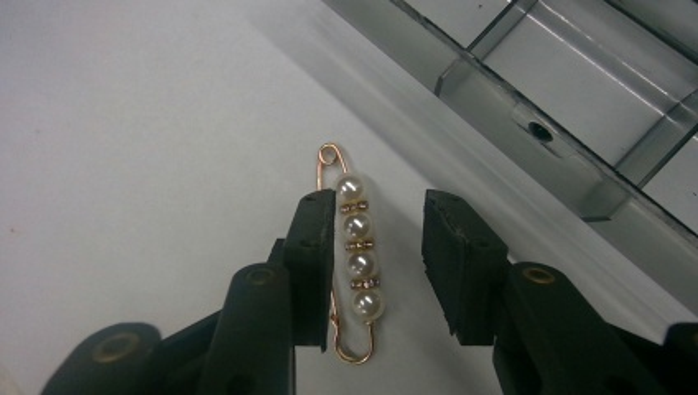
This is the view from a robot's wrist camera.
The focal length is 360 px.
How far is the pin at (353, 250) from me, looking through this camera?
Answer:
Its depth is about 121 millimeters.
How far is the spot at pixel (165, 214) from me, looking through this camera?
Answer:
Its depth is about 139 millimeters.
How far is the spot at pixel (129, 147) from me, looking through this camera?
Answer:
Its depth is about 145 millimeters.
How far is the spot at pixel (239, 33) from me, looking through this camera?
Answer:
Its depth is about 143 millimeters.
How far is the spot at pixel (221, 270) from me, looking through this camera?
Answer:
Its depth is about 134 millimeters.
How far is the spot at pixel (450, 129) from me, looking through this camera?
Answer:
Its depth is about 127 millimeters.
